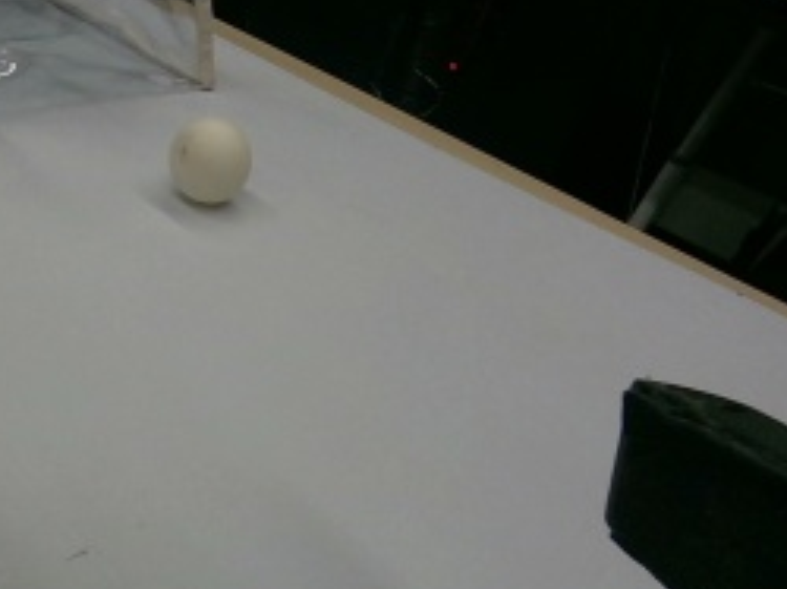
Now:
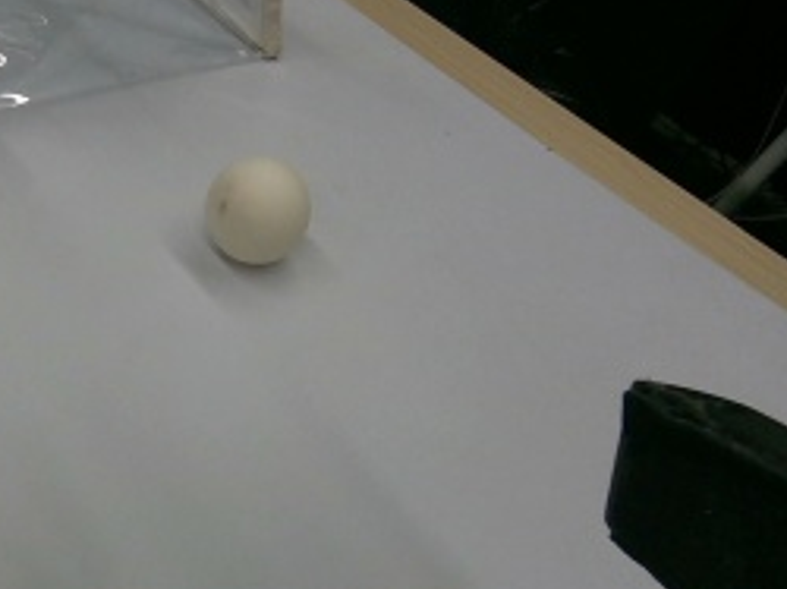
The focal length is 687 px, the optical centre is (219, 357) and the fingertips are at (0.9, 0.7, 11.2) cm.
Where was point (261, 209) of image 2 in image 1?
[213, 152]
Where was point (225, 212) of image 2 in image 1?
[185, 155]
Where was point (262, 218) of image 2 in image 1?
[215, 160]
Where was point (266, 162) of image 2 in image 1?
[214, 120]
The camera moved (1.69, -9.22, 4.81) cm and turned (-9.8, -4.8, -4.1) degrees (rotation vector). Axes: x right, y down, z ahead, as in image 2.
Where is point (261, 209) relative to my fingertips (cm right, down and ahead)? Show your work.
In image 1: (213, 152)
Lens distortion: small
Corrected for the turn = (213, 152) rotated by (9.8, 4.8, 4.1) degrees = (293, 17)
Parallax in y = 17 - 209 = -192 px
Pixels from centre = 17 - 357 = -340 px
Depth = (focal length * move down - pixels from centre * move ahead) / parallax = (687 * (-9.22) - (-340) * 4.81) / (-192) = (-6334.14 - (-1635.4)) / (-192) = -4698.74 / (-192) = 24.5 cm
Right of the camera = (x - centre x) * depth / focal length = (261 - 219) * 24.5 / 687 = 1.5 cm
Down from the camera = (y - centre y) * depth / focal length = (209 - 357) * 24.5 / 687 = -5.3 cm
From the fingertips = (right, down, depth) - fingertips = (1.5, -5.3, 24.5) - (0.9, 0.7, 11.2) = (0.6, -6.0, 13.3) cm
Between the fingers? no
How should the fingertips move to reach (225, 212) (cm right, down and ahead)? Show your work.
In image 1: (185, 155)
Lens distortion: small
Corrected for the turn = (185, 155) rotated by (9.8, 4.8, 4.1) degrees = (262, 19)
Parallax in y = 19 - 212 = -193 px
Pixels from centre = 19 - 357 = -338 px
Depth = (focal length * move down - pixels from centre * move ahead) / parallax = (687 * (-9.22) - (-338) * 4.81) / (-193) = (-6334.14 - (-1625.78)) / (-193) = -4708.36 / (-193) = 24.4 cm
Right of the camera = (x - centre x) * depth / focal length = (225 - 219) * 24.4 / 687 = 0.2 cm
Down from the camera = (y - centre y) * depth / focal length = (212 - 357) * 24.4 / 687 = -5.1 cm
From the fingertips = (right, down, depth) - fingertips = (0.2, -5.1, 24.4) - (0.9, 0.7, 11.2) = (-0.7, -5.8, 13.2) cm
Between the fingers? no
